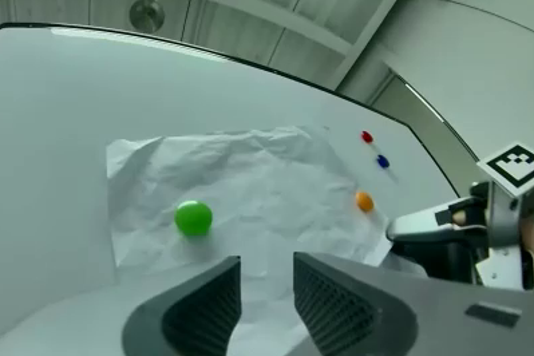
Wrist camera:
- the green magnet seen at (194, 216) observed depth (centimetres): 14
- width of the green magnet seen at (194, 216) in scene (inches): 1
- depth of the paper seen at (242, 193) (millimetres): 195
